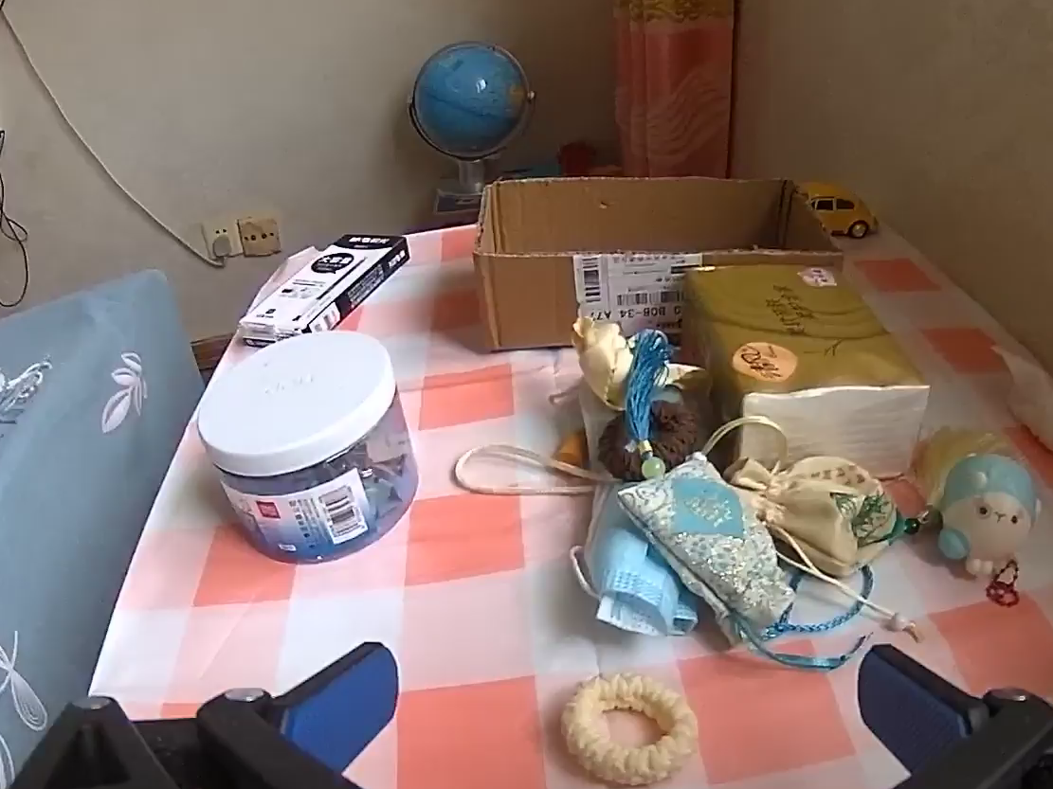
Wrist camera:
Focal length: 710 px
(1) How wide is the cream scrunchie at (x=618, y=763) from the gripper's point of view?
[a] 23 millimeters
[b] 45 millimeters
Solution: [b]
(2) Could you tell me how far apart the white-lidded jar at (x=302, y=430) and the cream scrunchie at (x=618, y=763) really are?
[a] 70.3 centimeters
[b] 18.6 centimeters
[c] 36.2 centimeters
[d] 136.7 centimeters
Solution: [b]
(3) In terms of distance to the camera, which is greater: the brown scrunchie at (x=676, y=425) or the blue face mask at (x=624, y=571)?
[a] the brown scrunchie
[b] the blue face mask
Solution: [a]
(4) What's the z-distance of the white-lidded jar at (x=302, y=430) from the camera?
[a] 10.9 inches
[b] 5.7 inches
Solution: [a]
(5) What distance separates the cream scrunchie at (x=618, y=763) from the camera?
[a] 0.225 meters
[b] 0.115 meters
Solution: [a]
